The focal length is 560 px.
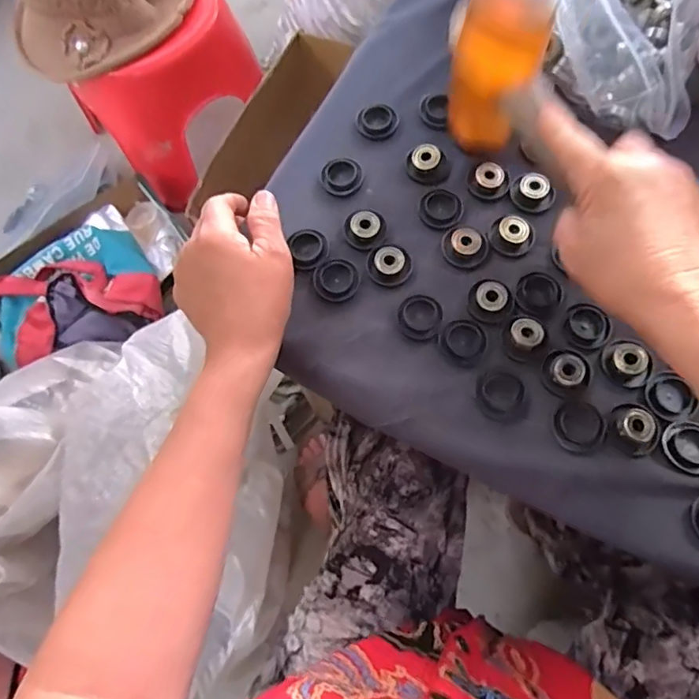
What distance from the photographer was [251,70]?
0.945 metres

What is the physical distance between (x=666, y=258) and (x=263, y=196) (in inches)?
10.21

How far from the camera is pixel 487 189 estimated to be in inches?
16.73

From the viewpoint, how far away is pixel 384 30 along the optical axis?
1.591ft

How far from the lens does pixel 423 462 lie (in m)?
0.439

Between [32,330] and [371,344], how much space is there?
0.647m

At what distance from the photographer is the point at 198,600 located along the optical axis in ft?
1.083

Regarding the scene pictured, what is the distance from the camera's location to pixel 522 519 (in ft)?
2.463

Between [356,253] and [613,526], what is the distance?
0.253m

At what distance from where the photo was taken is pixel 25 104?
3.916 feet

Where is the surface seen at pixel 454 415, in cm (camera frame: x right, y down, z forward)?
(7.2, 4.5, 37.8)

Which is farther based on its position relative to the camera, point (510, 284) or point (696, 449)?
point (510, 284)

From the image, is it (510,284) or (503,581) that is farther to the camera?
(503,581)

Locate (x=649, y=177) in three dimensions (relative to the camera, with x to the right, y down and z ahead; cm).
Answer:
(15.2, -8.7, 27.5)

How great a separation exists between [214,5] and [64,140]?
548 mm

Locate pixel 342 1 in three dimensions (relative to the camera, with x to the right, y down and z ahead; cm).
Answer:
(-1.1, -53.8, 84.9)

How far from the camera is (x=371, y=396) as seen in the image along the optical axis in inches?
15.17

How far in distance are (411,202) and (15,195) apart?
3.460ft

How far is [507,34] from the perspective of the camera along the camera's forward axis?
344 millimetres

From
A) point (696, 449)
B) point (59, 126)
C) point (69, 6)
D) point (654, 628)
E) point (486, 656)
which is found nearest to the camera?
point (696, 449)

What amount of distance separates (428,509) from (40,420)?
1.358 ft

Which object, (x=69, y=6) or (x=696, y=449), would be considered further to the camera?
(x=69, y=6)

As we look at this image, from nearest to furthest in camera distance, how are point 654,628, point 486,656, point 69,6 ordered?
point 654,628, point 486,656, point 69,6
